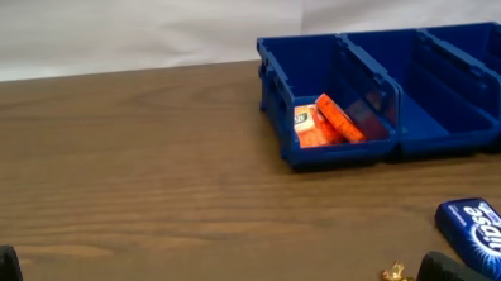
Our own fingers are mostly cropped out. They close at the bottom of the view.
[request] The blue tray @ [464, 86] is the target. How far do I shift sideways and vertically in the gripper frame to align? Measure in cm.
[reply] You'd move 23.6 cm to the right and 7.6 cm down.
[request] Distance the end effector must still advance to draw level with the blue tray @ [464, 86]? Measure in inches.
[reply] 13.0 in ahead.
